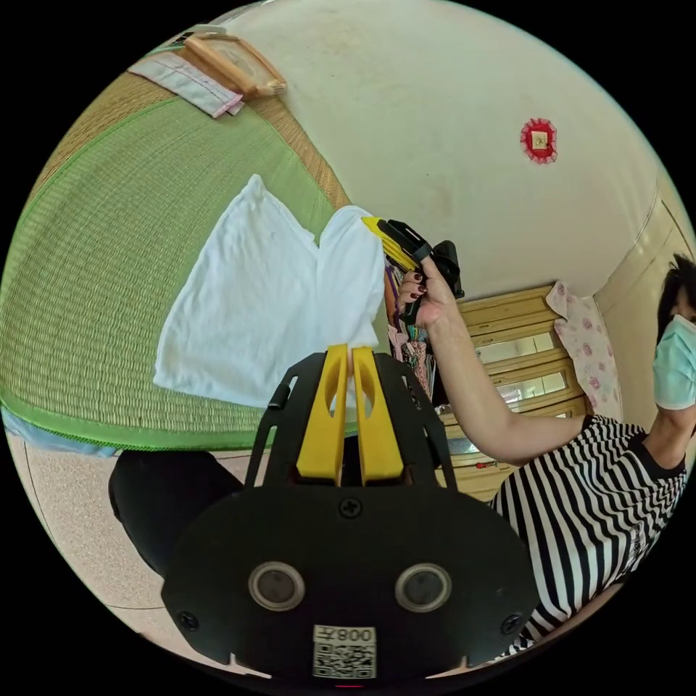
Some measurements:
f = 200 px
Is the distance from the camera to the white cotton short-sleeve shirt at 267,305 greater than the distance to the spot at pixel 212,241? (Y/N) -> Y
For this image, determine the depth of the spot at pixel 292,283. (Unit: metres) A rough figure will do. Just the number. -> 0.38
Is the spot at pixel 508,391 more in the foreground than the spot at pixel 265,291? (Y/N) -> N
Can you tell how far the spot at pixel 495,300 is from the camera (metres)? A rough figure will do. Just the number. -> 1.67
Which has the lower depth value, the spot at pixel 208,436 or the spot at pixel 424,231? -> spot at pixel 208,436
